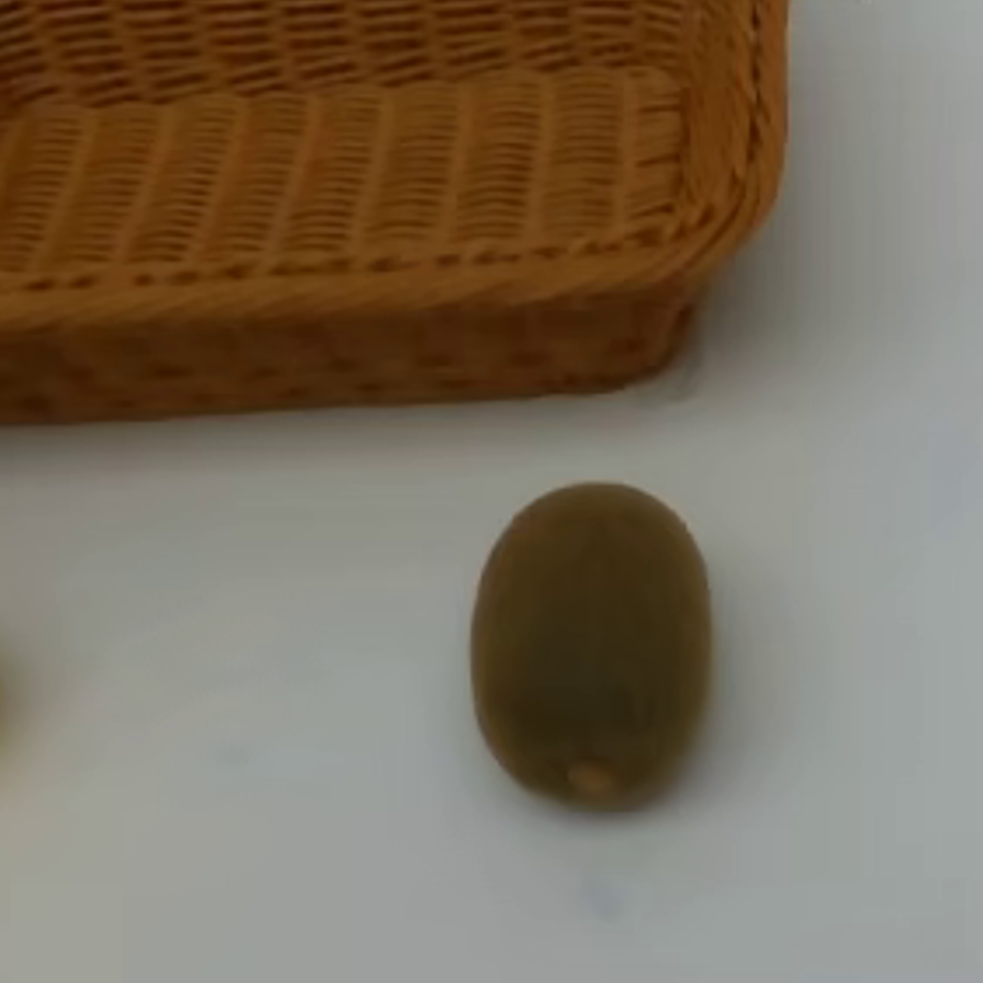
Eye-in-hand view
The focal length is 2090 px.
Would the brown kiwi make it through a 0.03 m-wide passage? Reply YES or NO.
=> NO
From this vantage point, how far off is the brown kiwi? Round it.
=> 0.44 m
